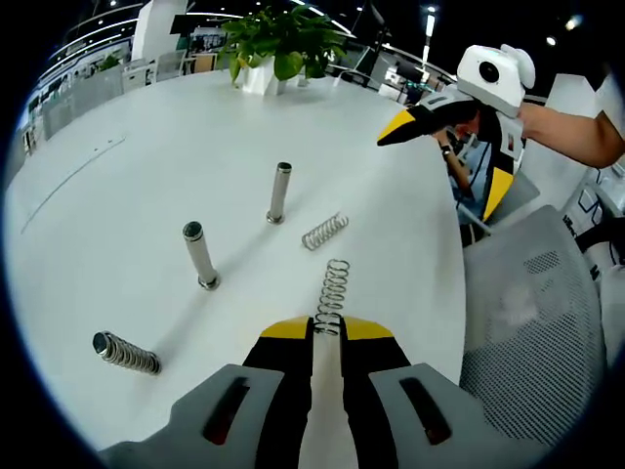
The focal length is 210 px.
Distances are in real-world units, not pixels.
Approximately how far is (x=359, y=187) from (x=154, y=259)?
25.0 centimetres

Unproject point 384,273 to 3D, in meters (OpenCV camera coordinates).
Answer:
(0.058, 0.041, 0.186)

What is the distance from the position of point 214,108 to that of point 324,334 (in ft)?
1.501

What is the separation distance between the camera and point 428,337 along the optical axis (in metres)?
0.150

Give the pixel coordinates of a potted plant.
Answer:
(278,44)

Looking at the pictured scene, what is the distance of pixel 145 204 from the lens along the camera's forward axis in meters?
0.154

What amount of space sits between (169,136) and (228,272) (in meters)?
0.271

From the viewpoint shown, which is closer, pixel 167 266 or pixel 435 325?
pixel 167 266

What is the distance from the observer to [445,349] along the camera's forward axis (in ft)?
0.473

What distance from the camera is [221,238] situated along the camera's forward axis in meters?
0.161

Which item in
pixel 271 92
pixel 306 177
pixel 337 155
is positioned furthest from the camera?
pixel 271 92

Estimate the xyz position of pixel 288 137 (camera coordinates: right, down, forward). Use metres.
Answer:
(-0.056, -0.153, 0.318)

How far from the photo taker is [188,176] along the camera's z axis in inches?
7.73

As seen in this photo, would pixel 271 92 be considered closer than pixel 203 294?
No

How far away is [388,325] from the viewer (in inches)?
5.92

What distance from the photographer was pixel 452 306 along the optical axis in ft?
0.591

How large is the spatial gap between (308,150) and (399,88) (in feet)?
15.674

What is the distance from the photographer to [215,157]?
23.2 centimetres
